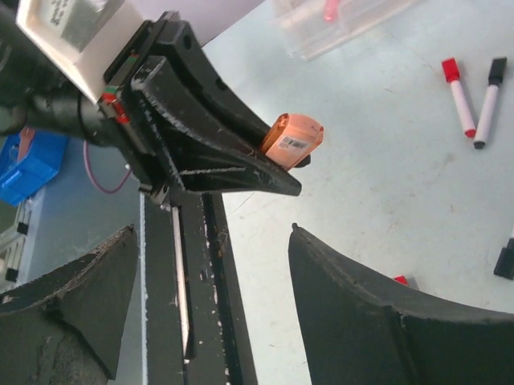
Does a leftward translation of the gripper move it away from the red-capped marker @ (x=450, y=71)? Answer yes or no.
yes

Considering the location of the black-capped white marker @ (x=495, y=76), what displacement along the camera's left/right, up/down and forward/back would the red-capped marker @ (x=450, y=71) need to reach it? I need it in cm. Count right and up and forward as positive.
2.5, -1.6, -3.0

